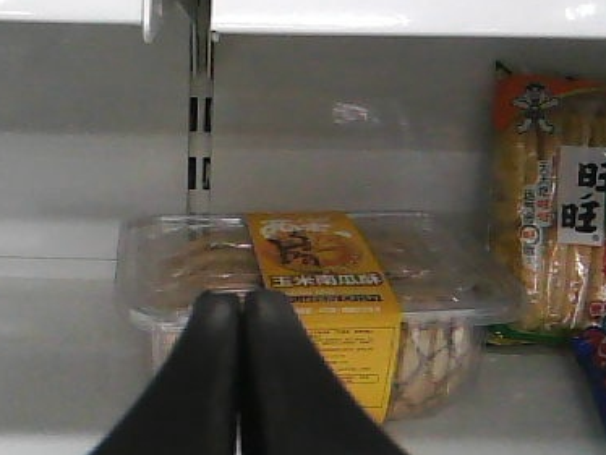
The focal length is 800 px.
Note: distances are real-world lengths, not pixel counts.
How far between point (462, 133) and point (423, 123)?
0.104 feet

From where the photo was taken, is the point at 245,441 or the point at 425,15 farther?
the point at 425,15

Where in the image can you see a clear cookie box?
[316,287]

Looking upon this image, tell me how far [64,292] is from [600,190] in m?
0.408

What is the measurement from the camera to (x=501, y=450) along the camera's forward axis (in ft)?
1.604

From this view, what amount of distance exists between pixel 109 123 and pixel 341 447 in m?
0.564

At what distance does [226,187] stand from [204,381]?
55.2 cm

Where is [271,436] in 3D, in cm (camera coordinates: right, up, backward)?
(-0.3, -2.0, -8.1)

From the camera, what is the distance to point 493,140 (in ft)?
2.086

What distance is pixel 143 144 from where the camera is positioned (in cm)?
62.0

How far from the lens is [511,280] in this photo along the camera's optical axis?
0.503 m

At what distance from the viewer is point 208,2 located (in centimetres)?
23.4

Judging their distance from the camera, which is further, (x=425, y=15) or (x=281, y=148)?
(x=281, y=148)

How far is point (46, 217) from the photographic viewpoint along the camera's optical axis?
0.636 meters

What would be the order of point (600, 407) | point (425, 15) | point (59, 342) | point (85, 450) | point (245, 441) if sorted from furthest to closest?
point (59, 342), point (600, 407), point (85, 450), point (425, 15), point (245, 441)

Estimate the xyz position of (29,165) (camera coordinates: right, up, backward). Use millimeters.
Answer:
(-216, 48, -619)

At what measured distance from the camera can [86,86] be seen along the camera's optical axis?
0.599m

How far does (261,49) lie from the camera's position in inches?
23.53
